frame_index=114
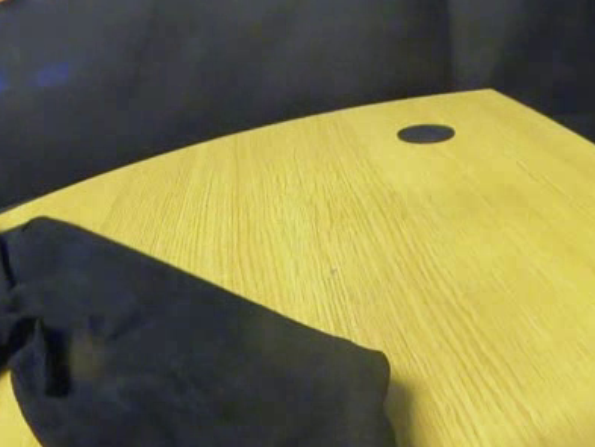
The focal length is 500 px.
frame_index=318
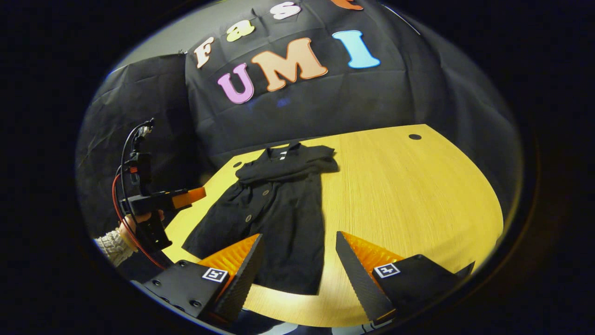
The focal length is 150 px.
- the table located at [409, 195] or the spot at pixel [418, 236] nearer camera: the spot at pixel [418, 236]
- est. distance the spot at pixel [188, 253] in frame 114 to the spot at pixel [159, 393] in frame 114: 15.1 cm
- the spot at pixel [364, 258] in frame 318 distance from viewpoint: 8.8 cm
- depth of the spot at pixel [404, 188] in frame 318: 29.4 cm
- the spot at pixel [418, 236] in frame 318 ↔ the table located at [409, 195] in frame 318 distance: 11.6 cm
